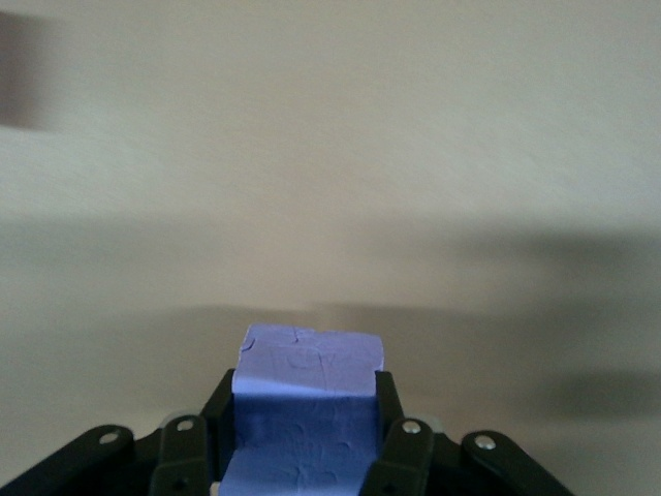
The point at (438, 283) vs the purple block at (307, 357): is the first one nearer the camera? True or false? False
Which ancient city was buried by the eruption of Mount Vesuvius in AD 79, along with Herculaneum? Pompeii
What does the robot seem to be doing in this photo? It seems to be gripping a block and holding it up.
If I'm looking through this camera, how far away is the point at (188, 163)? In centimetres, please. 24.4
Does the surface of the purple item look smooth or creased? Creased
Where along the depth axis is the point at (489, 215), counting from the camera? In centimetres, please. 26.2
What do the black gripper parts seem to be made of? They look like they are made of black plastic.
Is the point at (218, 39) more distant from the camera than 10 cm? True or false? True
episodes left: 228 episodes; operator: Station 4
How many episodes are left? 228 episodes
